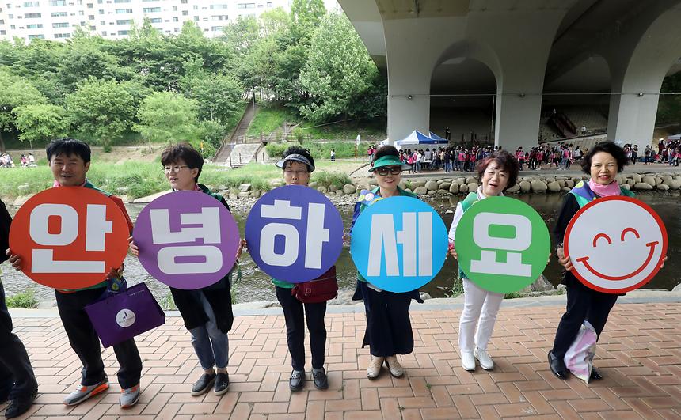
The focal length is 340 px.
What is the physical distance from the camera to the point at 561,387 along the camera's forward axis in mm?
2488

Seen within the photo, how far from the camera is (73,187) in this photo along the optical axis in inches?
87.5

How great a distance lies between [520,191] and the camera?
1398 cm

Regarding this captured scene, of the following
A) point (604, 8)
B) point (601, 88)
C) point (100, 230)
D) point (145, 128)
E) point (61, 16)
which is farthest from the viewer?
point (61, 16)

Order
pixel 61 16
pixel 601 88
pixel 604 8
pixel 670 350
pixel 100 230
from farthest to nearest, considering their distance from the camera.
pixel 61 16 → pixel 601 88 → pixel 604 8 → pixel 670 350 → pixel 100 230

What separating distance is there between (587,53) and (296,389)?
28.0m

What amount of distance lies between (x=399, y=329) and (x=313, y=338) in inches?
25.6

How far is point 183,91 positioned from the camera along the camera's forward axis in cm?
3556

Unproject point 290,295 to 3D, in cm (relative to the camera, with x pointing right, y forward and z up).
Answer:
(-35, 240, -60)

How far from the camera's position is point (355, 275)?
6781mm

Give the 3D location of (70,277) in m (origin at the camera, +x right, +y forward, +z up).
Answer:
(-1.77, 2.24, -0.44)

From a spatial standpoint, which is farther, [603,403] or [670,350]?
[670,350]

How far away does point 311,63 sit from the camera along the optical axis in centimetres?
3247

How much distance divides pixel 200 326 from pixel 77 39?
48.4 m

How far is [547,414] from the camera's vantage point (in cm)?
225

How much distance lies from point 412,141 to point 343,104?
58.5ft

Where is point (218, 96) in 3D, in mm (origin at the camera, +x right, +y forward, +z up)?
(-12106, 34000, 11278)

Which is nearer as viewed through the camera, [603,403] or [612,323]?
[603,403]

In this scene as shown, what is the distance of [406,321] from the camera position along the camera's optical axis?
2600 millimetres

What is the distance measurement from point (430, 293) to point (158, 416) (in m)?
4.42

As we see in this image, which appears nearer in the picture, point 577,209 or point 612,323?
point 577,209

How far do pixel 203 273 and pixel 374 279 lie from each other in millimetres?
1152

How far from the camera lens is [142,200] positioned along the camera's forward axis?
1512 centimetres
